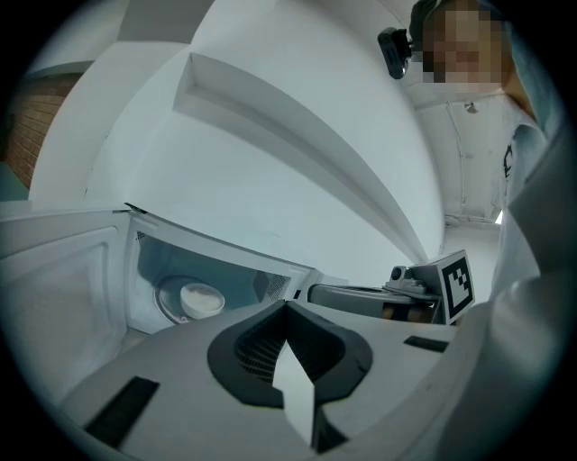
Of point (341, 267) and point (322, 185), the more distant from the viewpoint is point (341, 267).
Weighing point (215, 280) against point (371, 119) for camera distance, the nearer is point (215, 280).
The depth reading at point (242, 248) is 0.205 meters.
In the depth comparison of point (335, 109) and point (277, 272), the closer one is point (277, 272).
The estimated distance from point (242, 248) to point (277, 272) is 0.078 meters.
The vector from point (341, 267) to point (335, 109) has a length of 0.770 meters.
